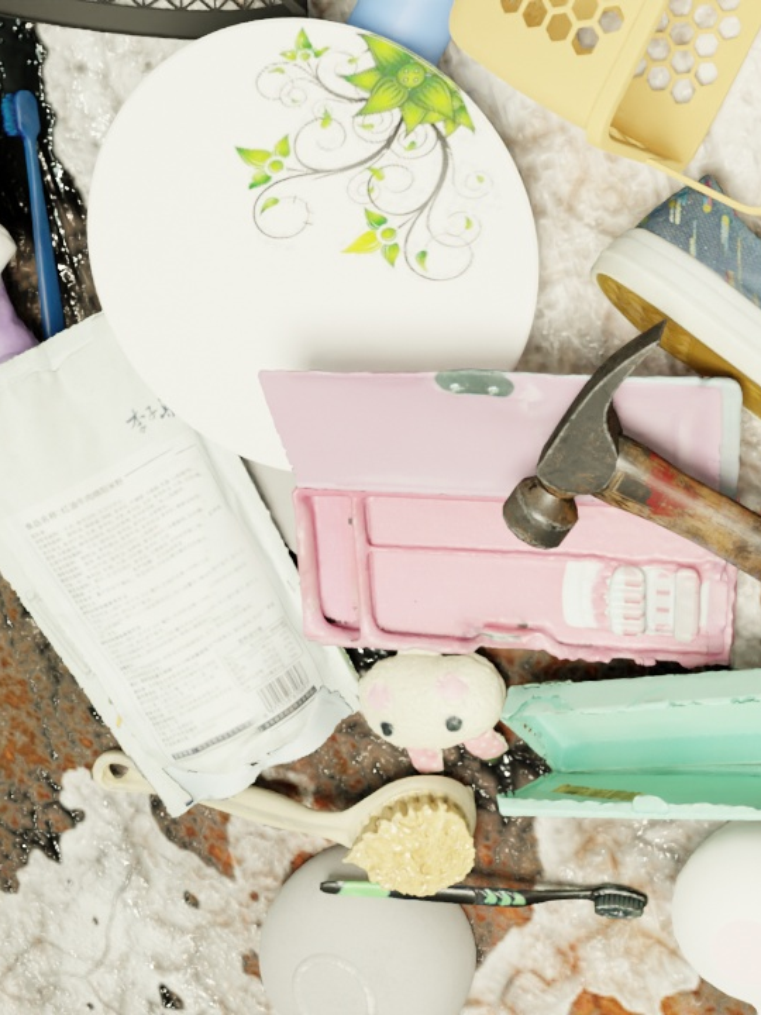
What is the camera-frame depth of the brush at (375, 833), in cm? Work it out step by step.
Edges: (93, 777), (476, 809)
True size parallel to the image plane ≈ 23.0 cm
Apparent size = √((476 − 93)² + (809 − 777)²) = 384 px
Focal length ≈ 1290 px
Distance = focal length × true size / apparent size = 1290 × 23.0 / 384 = 77.3 cm
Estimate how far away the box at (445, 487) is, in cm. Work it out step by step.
Edges: (277, 432), (740, 444)
True size parallel to the image plane ≈ 23.5 cm
Apparent size = √((740 − 277)² + (444 − 432)²) = 463 px
Distance = focal length × true size / apparent size = 1290 × 23.5 / 463 = 65.5 cm
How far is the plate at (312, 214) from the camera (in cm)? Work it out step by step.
Edges: (86, 242), (537, 242)
True size parallel to the image plane ≈ 22.9 cm
Apparent size = 537 − 86 = 451 px
Distance = focal length × true size / apparent size = 1290 × 22.9 / 451 = 65.5 cm
